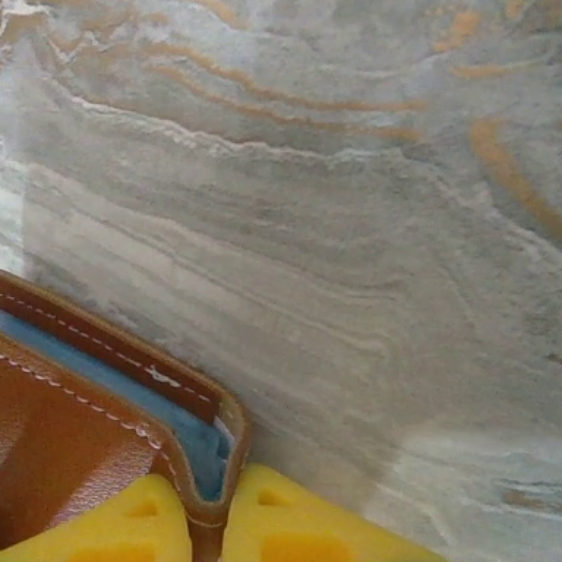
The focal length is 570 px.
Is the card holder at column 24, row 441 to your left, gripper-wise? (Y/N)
Y
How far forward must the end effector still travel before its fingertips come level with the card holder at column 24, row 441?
~1.2 cm
